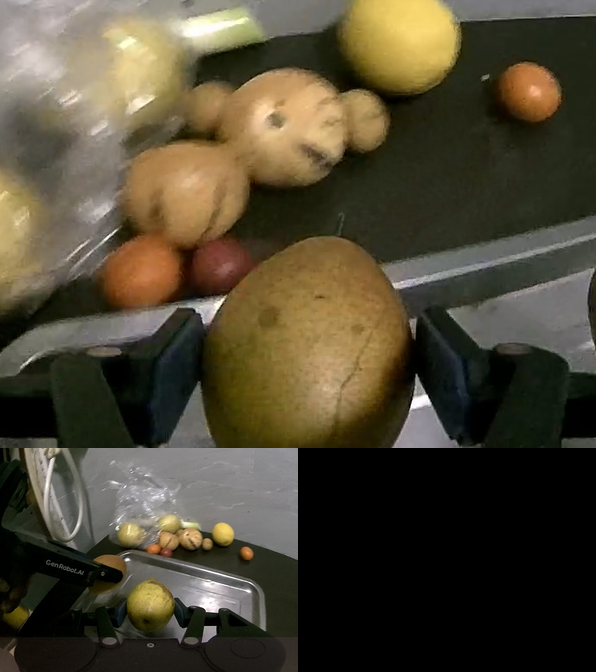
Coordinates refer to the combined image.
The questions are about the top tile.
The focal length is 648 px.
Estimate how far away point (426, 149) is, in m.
0.31
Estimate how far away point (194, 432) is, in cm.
21.0
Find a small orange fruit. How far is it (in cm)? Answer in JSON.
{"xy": [142, 271], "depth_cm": 22.6}
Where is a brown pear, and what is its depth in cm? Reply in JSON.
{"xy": [309, 361], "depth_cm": 11.6}
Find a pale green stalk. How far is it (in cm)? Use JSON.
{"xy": [218, 27], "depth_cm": 32.2}
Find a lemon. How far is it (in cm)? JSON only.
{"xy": [397, 37], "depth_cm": 28.7}
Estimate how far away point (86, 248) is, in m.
0.23
